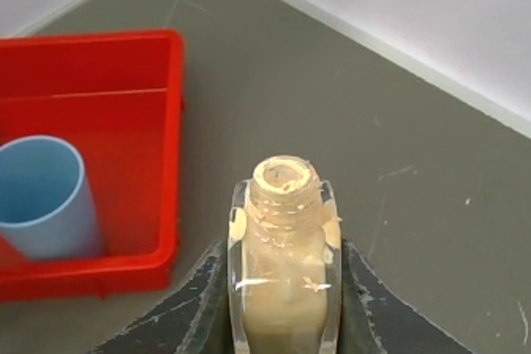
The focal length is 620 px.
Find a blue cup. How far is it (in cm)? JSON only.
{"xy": [29, 187], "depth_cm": 53.3}
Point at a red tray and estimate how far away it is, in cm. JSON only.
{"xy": [103, 92], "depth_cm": 72.1}
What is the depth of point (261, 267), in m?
0.111
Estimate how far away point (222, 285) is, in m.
0.114
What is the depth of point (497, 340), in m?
0.550
